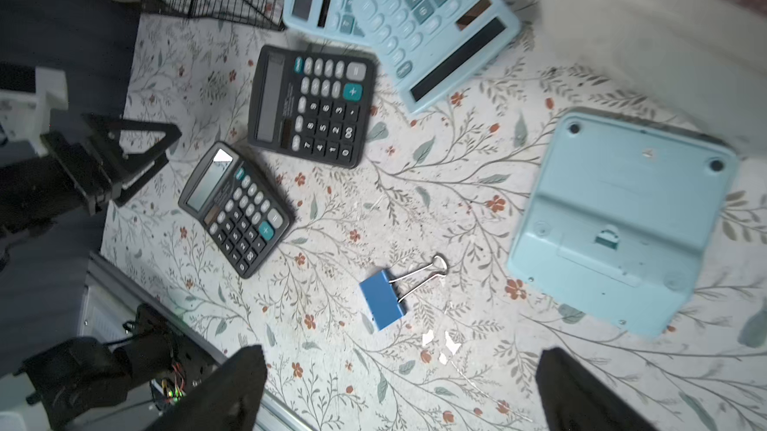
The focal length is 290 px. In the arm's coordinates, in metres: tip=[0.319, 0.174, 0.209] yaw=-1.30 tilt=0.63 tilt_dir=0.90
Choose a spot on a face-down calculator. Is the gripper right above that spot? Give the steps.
Face-down calculator: pixel (622, 220)
Where the gripper would land: (488, 259)
Offset right in the picture ≈ 0.103 m
Offset up in the picture ≈ 0.039 m
Picture right, in the arm's axes = (cos(yaw), sin(yaw)) = (cos(-1.30), sin(-1.30)) = (0.267, -0.964)
Picture up, in the arm's axes = (-sin(yaw), cos(yaw)) = (0.964, 0.267)
Move = offset right × picture right + offset up × picture up = 0.103 × (0.267, -0.964) + 0.039 × (0.964, 0.267) = (0.065, -0.089) m
New position = tip + move = (0.319, 0.174) + (0.065, -0.089) = (0.384, 0.085) m
Length of the move = √(0.065² + (-0.089)²) = 0.110 m
Lined up (within 0.02 m)? 0.110 ≥ 0.02, so no
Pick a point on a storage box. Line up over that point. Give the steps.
Storage box: pixel (676, 31)
Where the gripper would land: (488, 259)
Offset right in the picture ≈ 0.095 m
Offset up in the picture ≈ 0.117 m
Picture right, in the arm's axes = (cos(yaw), sin(yaw)) = (cos(-1.30), sin(-1.30)) = (0.267, -0.964)
Picture up, in the arm's axes = (-sin(yaw), cos(yaw)) = (0.964, 0.267)
Move = offset right × picture right + offset up × picture up = 0.095 × (0.267, -0.964) + 0.117 × (0.964, 0.267) = (0.138, -0.060) m
New position = tip + move = (0.319, 0.174) + (0.138, -0.060) = (0.457, 0.114) m
Length of the move = √(0.138² + (-0.060)²) = 0.150 m
Lined up before the move (within 0.02 m)? 0.150 ≥ 0.02, so no
